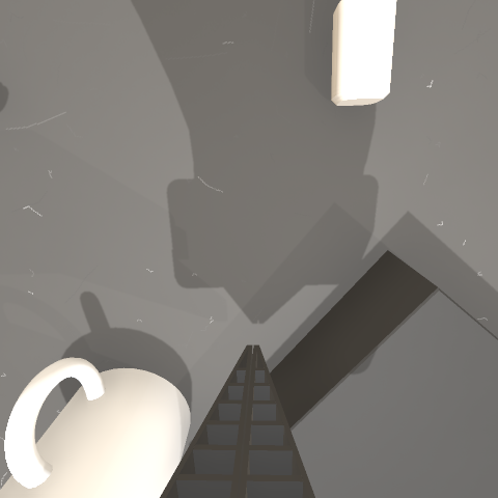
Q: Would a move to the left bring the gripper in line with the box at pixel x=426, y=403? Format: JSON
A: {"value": false}
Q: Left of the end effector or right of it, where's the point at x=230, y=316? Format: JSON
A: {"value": "left"}
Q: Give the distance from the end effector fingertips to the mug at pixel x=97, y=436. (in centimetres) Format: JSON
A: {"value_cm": 8.7}
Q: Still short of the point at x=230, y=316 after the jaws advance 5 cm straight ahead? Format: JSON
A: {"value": false}
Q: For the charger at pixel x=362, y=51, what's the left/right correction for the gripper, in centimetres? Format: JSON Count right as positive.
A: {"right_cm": 4.7}
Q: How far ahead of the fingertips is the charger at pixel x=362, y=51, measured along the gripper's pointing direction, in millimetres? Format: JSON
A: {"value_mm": 7}
